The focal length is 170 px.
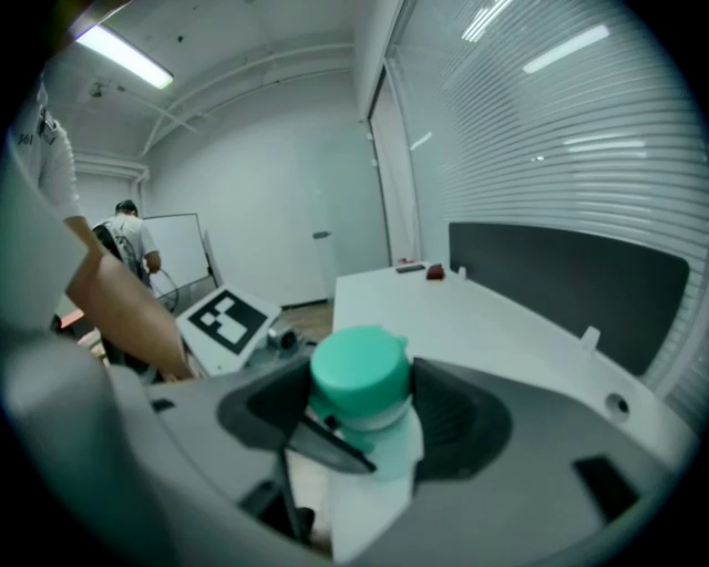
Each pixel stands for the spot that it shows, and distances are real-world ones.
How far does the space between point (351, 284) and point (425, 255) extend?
553mm

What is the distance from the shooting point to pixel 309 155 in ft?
5.44

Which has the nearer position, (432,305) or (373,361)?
(373,361)

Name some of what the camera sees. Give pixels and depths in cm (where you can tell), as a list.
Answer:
- teal lid (358, 372): 7.4 cm
- person (129, 239)

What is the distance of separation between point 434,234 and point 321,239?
1.41 metres

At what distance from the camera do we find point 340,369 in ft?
0.25

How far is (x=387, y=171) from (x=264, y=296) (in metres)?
2.55

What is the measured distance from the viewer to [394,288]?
733mm

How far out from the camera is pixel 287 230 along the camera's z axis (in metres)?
2.12

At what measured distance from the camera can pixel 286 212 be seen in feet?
6.70

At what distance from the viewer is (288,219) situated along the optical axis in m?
2.08

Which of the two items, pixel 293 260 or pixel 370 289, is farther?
pixel 293 260

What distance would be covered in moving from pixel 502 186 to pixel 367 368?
0.67 m

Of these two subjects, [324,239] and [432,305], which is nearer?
[432,305]

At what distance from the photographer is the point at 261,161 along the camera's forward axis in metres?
1.79

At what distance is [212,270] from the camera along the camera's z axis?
7.022 feet

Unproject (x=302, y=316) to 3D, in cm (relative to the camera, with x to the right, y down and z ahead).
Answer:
(-75.9, 50.8, 222.2)

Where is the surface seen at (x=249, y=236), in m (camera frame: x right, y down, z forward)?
(-1.528, -0.612, 2.087)
